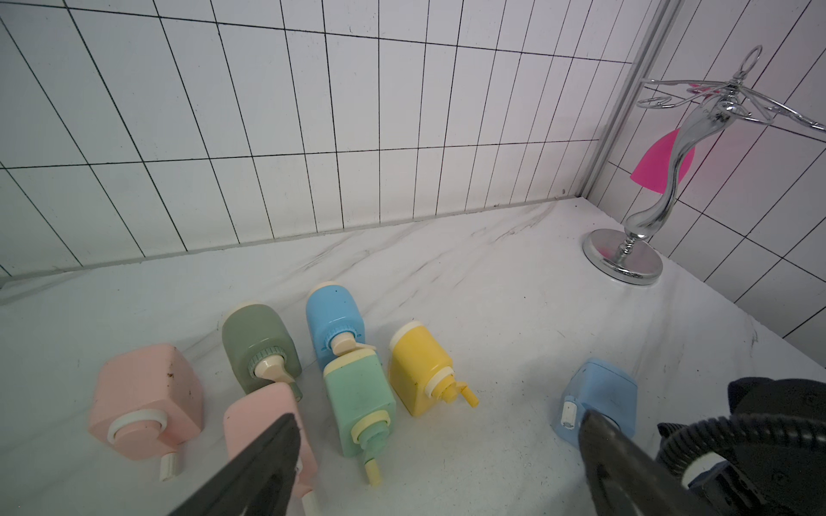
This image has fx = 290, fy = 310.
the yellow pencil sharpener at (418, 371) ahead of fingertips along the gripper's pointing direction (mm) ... 147
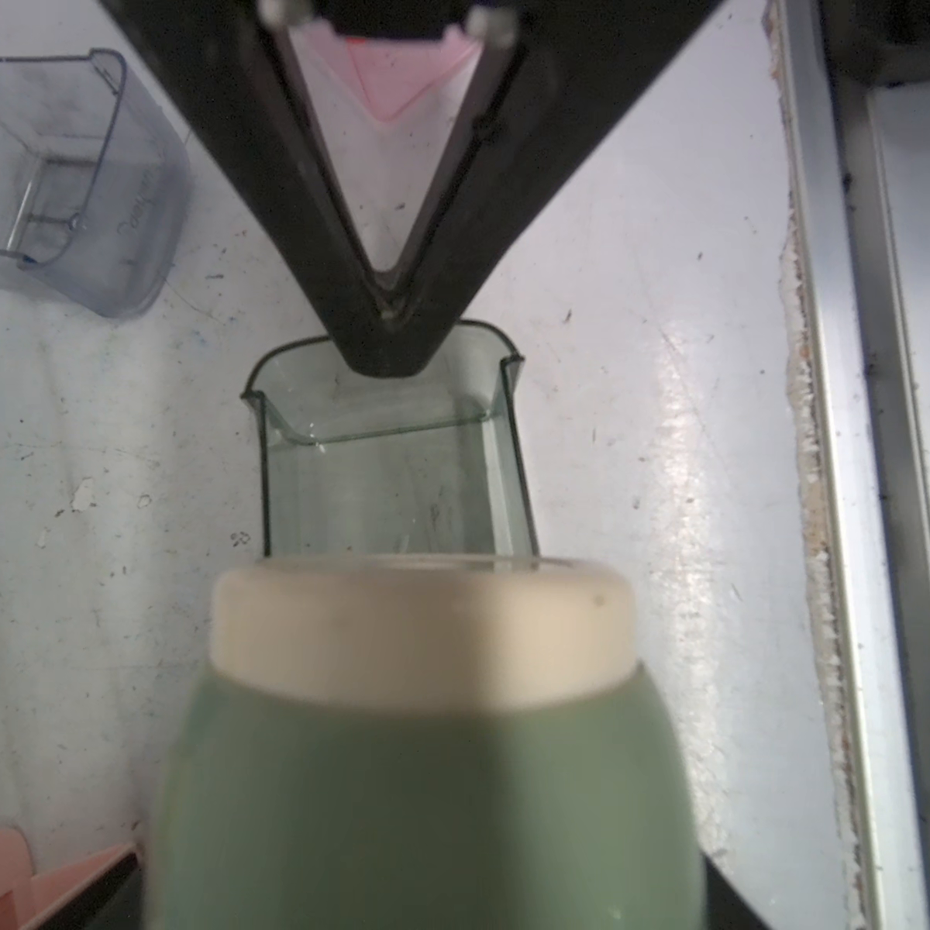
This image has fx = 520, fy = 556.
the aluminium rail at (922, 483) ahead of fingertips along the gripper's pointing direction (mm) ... 39
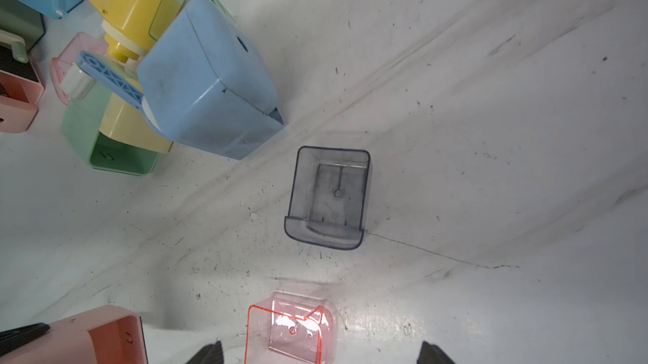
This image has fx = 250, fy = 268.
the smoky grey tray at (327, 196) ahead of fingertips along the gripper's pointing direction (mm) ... 116
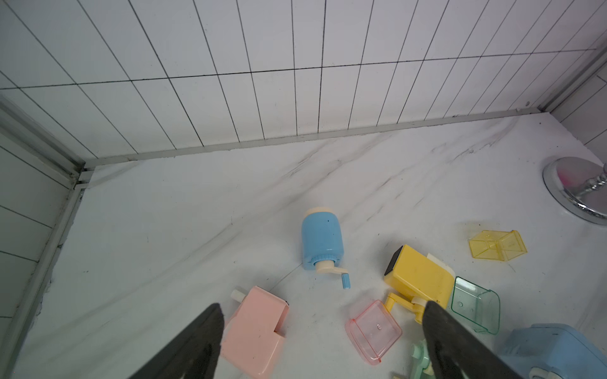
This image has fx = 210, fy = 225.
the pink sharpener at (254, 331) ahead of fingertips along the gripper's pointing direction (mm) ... 88
